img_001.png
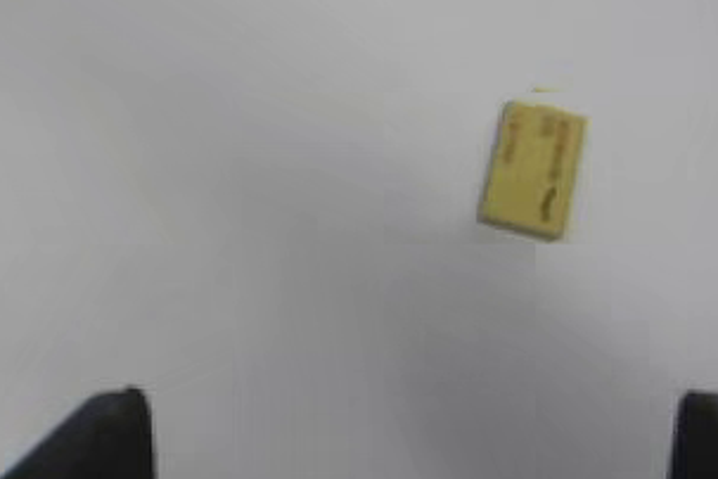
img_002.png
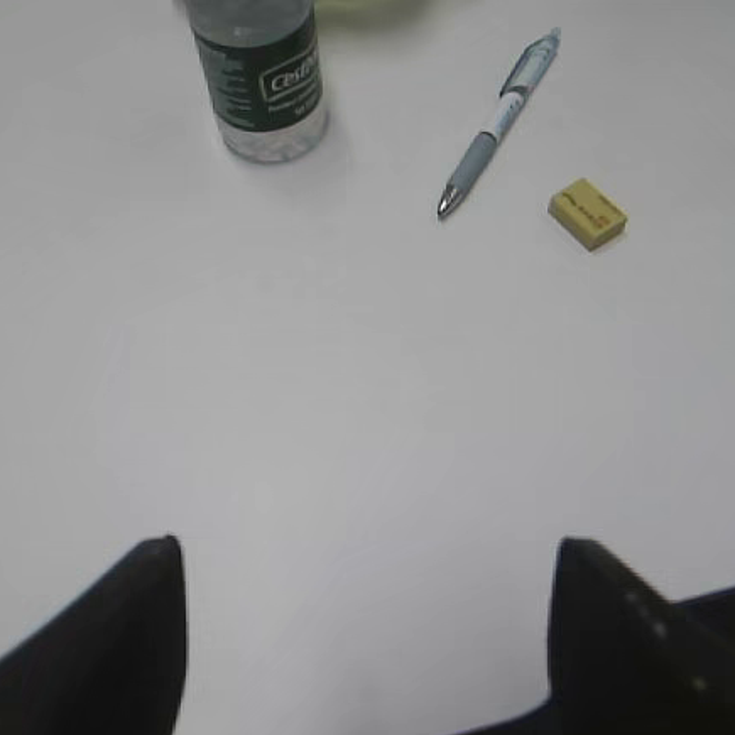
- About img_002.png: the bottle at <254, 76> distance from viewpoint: 15 inches.
